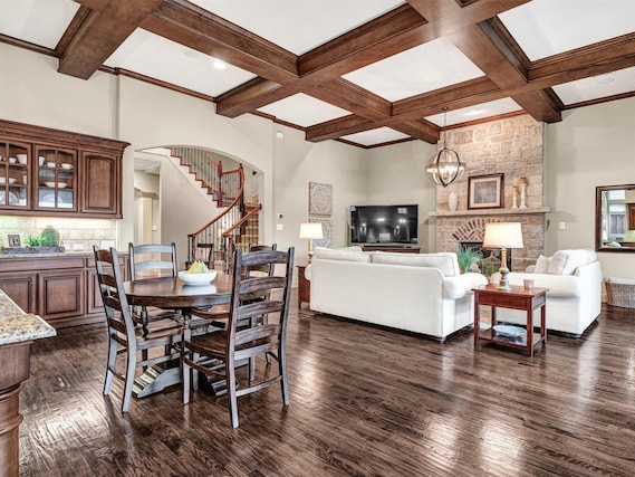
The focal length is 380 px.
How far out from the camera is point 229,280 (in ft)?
9.83

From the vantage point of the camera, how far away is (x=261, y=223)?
6929 millimetres

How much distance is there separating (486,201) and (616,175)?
1966 millimetres

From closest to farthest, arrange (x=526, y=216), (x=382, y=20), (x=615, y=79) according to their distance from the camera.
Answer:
(x=382, y=20) < (x=615, y=79) < (x=526, y=216)

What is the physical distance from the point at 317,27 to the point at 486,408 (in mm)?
3646

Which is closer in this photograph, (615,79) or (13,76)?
(13,76)

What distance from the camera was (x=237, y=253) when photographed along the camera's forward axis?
2.08m

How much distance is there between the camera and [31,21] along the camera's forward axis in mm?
3891

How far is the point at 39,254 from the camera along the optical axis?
4.17 m

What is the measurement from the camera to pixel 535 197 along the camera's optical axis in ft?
20.9

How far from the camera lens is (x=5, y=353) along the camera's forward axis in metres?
0.99

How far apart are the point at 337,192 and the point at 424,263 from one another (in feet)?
15.6

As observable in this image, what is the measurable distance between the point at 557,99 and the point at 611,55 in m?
1.93

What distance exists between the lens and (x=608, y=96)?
5704mm

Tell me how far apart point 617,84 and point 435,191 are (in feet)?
11.2

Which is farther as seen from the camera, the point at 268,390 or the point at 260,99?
the point at 260,99

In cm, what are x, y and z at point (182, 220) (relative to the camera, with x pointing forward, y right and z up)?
(892, -312, 41)

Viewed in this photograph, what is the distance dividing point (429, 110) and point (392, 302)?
3294mm

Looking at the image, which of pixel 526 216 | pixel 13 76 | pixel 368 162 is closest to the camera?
pixel 13 76

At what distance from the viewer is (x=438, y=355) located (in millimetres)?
3375

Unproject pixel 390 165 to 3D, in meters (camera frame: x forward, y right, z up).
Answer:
(8.70, 1.67, 1.67)

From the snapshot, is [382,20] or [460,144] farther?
[460,144]

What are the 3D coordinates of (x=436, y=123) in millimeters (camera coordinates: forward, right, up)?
(7268, 2307, 2218)
